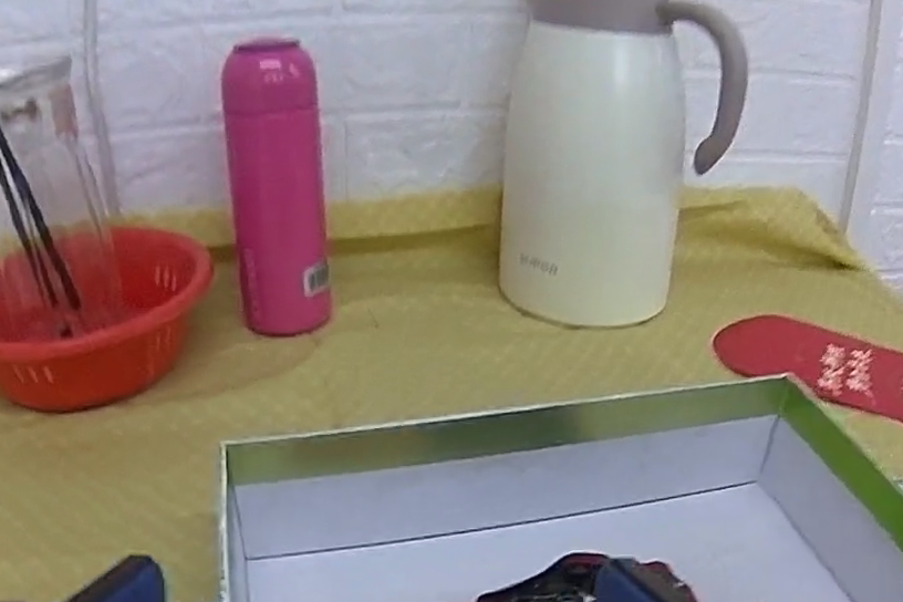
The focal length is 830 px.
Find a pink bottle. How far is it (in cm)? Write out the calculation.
Position in the image: (276, 188)
Edges: (230, 191), (324, 183)
Size in the image = sqrt((324 - 230)**2 + (191 - 183)**2) = 94 px
Real size ~ 6.2 cm
Distance = focal length * real size / size in the image = 830 * 6.2 / 94 = 54.7 cm
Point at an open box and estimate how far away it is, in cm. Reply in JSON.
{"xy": [478, 426], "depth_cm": 35.8}
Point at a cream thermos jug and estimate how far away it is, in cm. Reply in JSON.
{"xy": [600, 133], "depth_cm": 51.4}
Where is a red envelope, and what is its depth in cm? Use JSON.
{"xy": [865, 376], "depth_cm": 50.5}
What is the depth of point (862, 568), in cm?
32.6
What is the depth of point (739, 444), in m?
0.395
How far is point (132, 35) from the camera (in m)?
0.530
